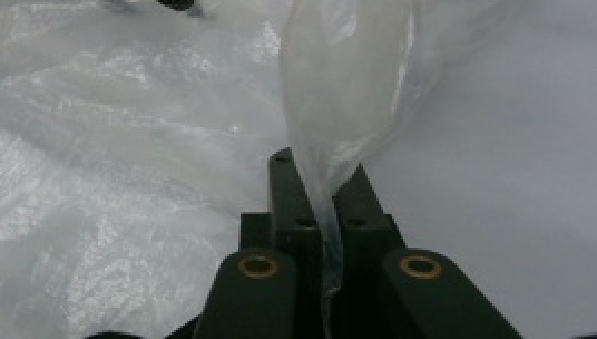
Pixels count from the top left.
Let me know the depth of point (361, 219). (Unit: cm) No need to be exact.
That's 8 centimeters.
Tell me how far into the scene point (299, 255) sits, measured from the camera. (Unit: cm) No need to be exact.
It's roughly 8 centimeters from the lens.
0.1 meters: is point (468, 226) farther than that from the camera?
yes
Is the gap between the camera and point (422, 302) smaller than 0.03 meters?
no
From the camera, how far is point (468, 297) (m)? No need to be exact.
I'd estimate 0.07 meters.
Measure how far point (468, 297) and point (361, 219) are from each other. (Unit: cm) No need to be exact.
I get 2 centimeters.
